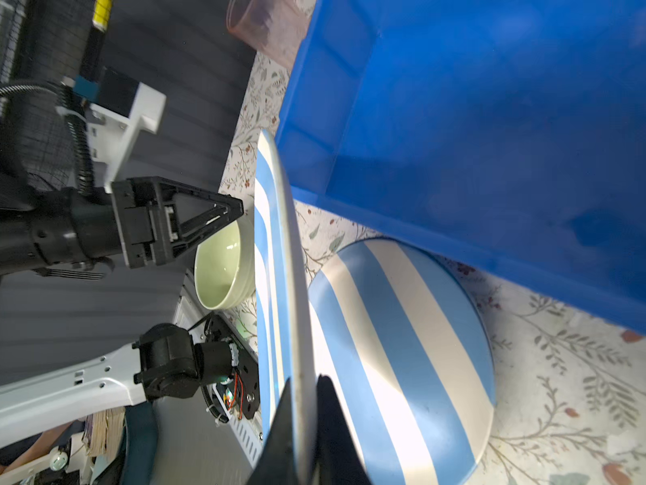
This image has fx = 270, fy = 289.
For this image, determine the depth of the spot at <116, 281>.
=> 0.593 m
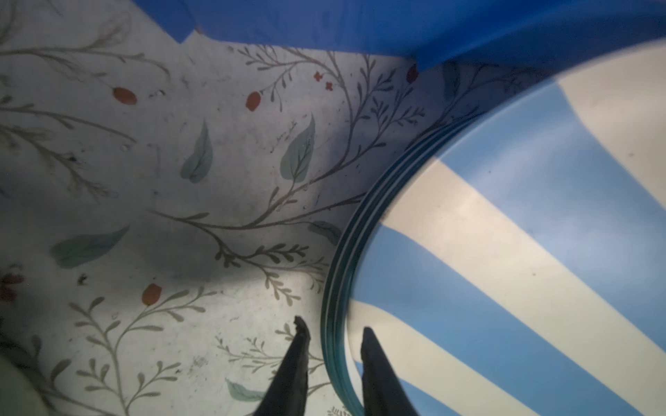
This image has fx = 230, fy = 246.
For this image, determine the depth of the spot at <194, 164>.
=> 0.107 m
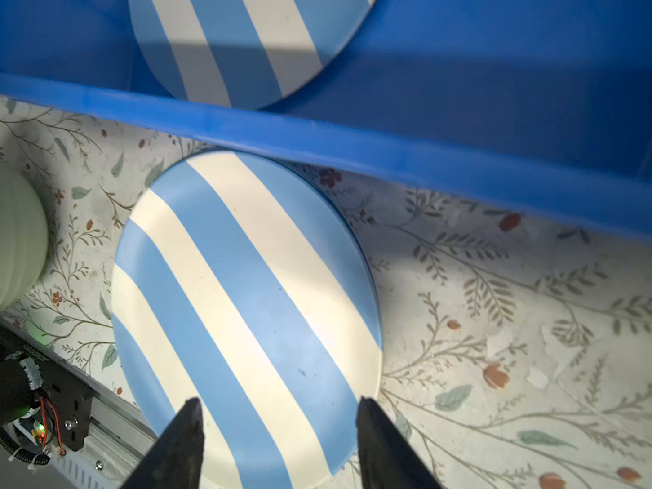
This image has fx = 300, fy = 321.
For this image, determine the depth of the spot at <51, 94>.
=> 0.136 m
